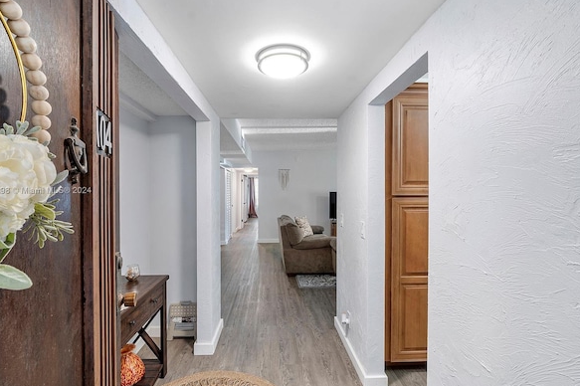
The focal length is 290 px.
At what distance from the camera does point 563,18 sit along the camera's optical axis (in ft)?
2.34

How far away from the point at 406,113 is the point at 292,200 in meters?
5.57

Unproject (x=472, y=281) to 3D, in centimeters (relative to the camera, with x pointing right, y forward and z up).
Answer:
(64, 103, -31)

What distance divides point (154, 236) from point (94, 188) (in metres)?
2.38

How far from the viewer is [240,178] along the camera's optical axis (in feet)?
37.7

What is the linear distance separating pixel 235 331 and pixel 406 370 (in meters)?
1.65

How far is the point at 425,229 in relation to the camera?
92.9 inches

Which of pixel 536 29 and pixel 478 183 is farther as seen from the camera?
pixel 478 183

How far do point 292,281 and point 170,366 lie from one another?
255 centimetres

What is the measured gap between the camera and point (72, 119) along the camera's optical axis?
2.50 ft

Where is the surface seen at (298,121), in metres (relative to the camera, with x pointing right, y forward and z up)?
(0.13, 4.41, 1.09)

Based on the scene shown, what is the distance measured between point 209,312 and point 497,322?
7.53ft

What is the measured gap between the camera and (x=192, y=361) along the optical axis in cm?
250

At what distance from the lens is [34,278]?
639 millimetres

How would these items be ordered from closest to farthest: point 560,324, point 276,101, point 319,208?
1. point 560,324
2. point 276,101
3. point 319,208

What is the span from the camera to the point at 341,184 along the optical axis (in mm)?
2986

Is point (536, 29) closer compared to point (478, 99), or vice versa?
point (536, 29)

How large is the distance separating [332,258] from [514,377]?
4.18 metres

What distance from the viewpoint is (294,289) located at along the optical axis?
4.32 metres

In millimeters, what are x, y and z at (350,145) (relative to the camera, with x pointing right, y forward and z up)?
(551, 2632, 432)

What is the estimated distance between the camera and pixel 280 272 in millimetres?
5218

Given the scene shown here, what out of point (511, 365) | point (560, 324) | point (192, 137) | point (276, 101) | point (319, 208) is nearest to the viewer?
point (560, 324)

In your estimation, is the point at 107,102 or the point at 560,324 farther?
the point at 107,102
